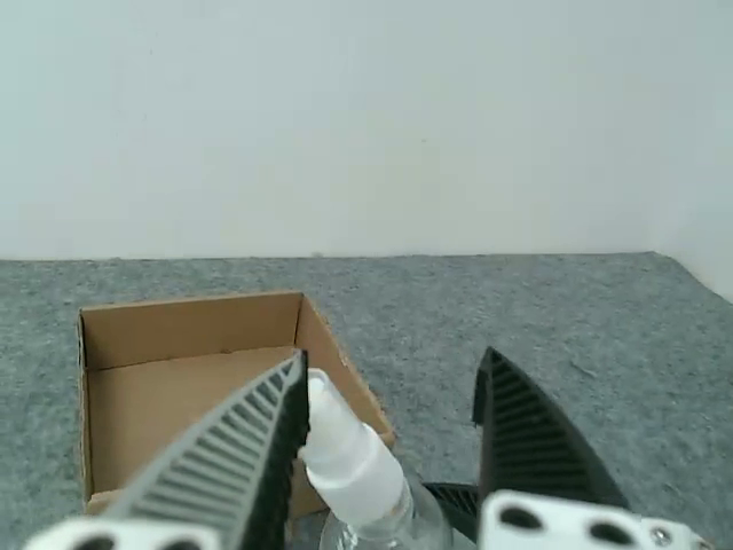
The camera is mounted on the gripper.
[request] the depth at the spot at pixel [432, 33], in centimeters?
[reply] about 52.5 cm
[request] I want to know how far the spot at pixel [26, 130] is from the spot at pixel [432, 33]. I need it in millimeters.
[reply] about 400 mm
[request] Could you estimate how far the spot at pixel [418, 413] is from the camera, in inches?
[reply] about 17.2 in
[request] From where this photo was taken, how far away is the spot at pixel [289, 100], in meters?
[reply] about 0.520 m
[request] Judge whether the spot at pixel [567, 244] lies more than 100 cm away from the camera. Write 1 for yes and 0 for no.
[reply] 0
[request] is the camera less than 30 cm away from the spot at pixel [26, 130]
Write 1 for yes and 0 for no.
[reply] 0
